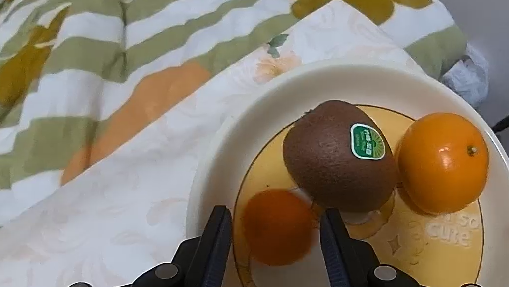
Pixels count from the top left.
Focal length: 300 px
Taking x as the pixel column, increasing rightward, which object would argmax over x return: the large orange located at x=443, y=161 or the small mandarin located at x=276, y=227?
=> The large orange.
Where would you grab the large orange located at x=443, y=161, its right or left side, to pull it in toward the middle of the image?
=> Left.
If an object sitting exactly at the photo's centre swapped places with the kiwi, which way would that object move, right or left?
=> Right.
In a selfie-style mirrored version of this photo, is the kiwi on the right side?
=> No.
